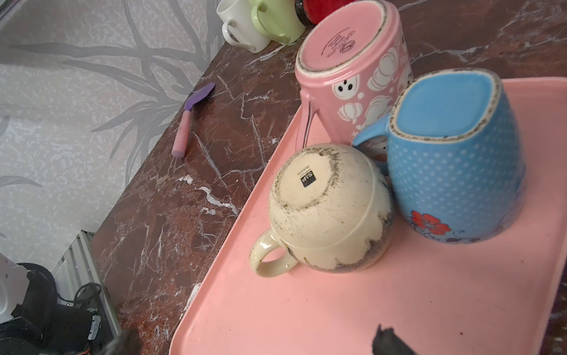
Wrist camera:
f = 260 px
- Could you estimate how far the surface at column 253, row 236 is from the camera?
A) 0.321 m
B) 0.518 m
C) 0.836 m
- A) 0.321 m
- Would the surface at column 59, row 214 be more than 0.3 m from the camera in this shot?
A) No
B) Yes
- B) Yes
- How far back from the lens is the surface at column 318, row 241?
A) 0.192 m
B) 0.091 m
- A) 0.192 m
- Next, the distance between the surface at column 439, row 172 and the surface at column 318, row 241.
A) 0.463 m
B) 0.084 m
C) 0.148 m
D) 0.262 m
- B) 0.084 m
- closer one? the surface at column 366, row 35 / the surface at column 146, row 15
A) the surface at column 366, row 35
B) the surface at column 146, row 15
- A) the surface at column 366, row 35
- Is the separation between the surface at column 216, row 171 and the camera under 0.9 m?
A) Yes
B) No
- A) Yes
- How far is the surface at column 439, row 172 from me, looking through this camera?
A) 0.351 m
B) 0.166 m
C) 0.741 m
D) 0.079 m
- B) 0.166 m
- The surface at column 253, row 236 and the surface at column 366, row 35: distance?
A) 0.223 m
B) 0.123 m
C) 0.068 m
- A) 0.223 m
